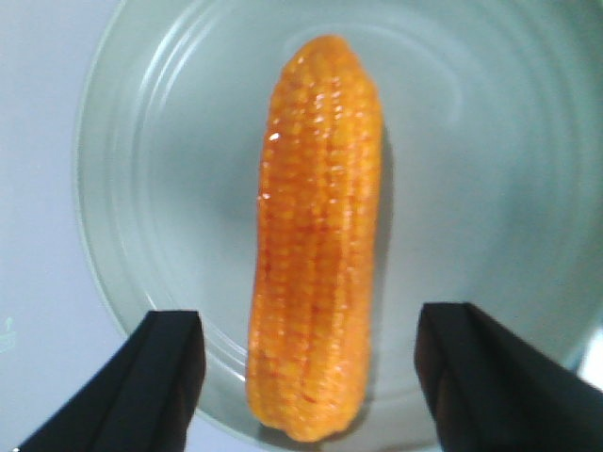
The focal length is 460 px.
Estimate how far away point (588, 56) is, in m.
0.134
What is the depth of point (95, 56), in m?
0.181
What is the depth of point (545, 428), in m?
0.077
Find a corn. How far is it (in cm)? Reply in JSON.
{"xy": [308, 357], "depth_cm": 14.9}
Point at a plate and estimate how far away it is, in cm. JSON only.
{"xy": [491, 87], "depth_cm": 15.6}
